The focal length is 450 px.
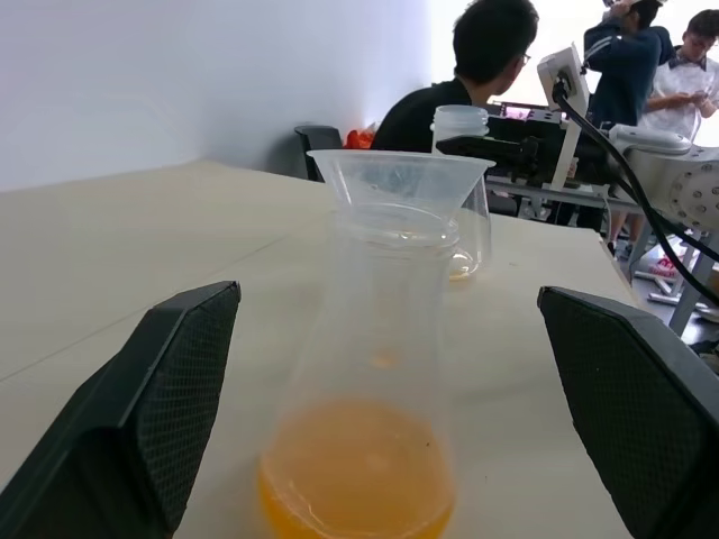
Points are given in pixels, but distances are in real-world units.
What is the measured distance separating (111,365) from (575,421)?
8.1 cm

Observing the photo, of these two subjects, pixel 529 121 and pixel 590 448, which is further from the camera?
pixel 529 121

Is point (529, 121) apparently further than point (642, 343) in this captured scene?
Yes

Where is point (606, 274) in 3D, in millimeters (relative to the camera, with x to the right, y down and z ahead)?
(302, 5, 539)

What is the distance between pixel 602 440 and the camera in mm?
74

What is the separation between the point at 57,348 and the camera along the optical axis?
0.901 feet

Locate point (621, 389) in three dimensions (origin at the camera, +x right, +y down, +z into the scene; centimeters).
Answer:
(4.2, 1.9, 6.9)

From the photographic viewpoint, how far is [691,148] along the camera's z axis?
343 mm

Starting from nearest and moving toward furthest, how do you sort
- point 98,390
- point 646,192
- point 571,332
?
point 98,390 → point 571,332 → point 646,192

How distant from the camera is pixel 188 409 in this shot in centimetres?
7.1

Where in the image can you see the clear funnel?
(400, 181)

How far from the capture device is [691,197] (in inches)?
12.71

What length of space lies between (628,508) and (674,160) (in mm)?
350

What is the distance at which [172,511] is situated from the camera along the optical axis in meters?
0.065

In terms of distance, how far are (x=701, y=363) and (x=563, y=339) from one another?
0.093ft

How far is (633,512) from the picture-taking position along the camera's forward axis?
0.068 metres

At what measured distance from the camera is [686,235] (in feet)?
1.080

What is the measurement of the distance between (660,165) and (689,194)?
0.101 feet
